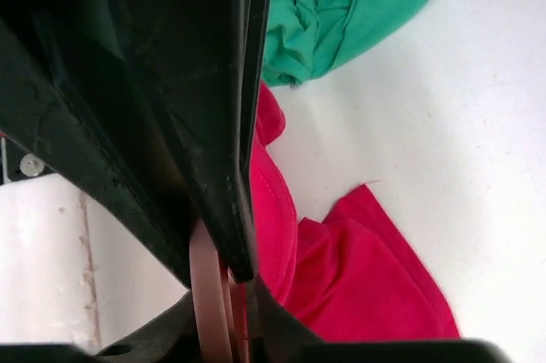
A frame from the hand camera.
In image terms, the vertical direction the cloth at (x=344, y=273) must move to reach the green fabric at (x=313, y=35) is up.
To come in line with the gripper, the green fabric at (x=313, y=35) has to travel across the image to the left.
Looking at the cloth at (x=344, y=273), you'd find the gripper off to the left in this shot.
